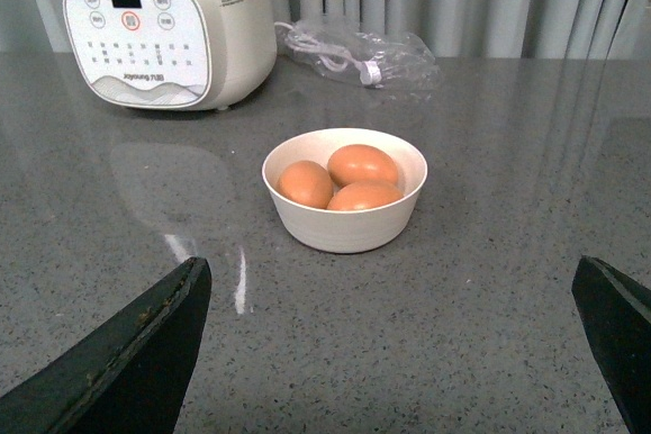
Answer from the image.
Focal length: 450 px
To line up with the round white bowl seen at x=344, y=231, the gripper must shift left.
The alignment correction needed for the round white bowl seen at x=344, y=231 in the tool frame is 11 millimeters left and 108 millimeters down.
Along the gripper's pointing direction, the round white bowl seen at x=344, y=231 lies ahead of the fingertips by 153 millimeters.
